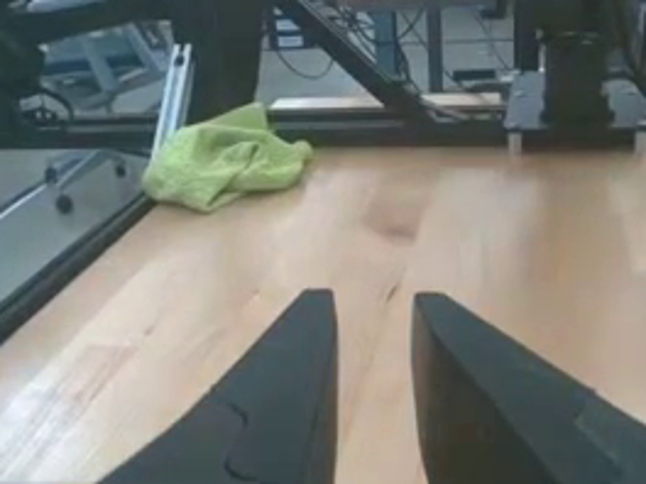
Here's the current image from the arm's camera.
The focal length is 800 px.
- What's your best estimate of how long the cloth at x=226, y=160 is? Give it in mm. Roughly is fine.
= 129
- From where this photo was taken, how far away is the cloth at x=226, y=160? Give it in mm. Roughly is fine.
= 695
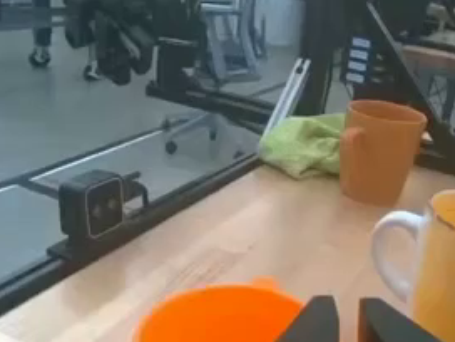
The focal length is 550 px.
- What's your best estimate of how long the brown mug at x=383, y=124 is? Give it in mm. Roughly is fine.
= 119
- From where this photo was taken, how far away is the handle at x=398, y=282? Give it in mm. Roughly is fine.
= 392
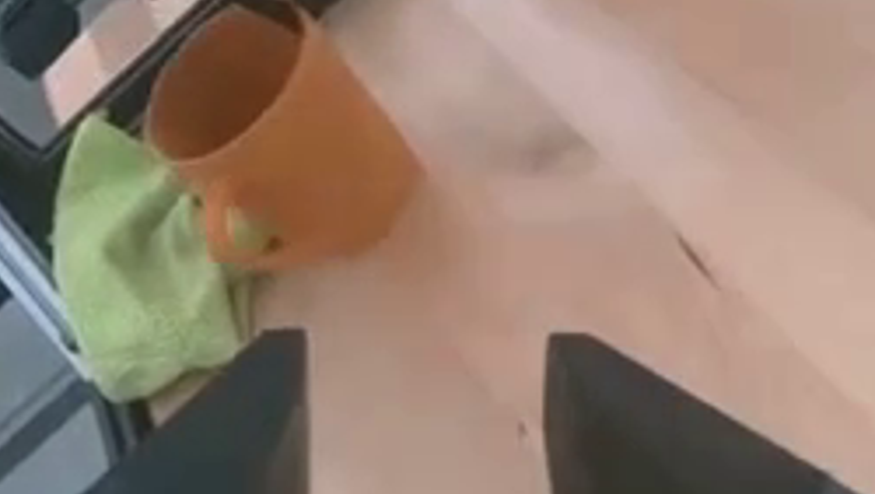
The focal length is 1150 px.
- What's your best estimate of how long the brownish-orange mug at x=288, y=152 is? Give it in mm. Roughly is fine.
= 118
- From where this photo was taken, how far away is the green cloth at x=148, y=292? Give it in mm. Roughly is fine.
= 538
